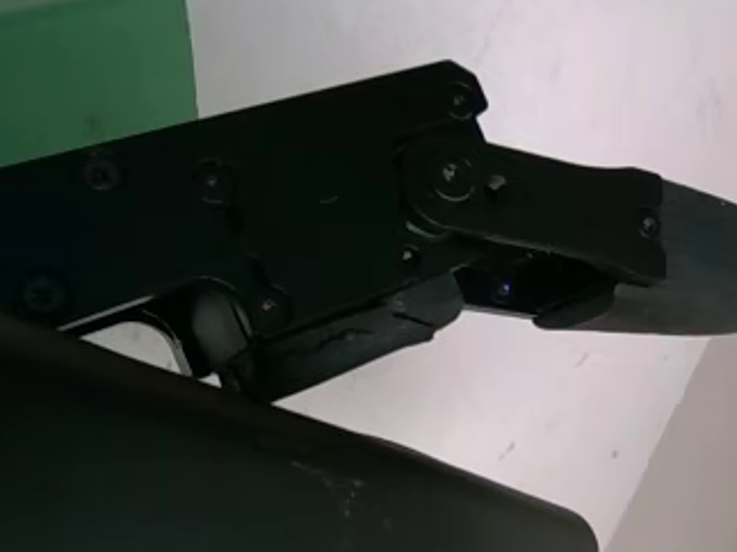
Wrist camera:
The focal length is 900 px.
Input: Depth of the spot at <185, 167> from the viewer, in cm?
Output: 8.6
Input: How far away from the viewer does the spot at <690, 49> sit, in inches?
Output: 16.3
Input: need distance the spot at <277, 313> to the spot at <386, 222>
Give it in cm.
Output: 1.4
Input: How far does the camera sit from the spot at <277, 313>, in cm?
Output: 8.4
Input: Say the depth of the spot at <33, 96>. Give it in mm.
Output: 140
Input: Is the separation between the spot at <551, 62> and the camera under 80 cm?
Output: yes
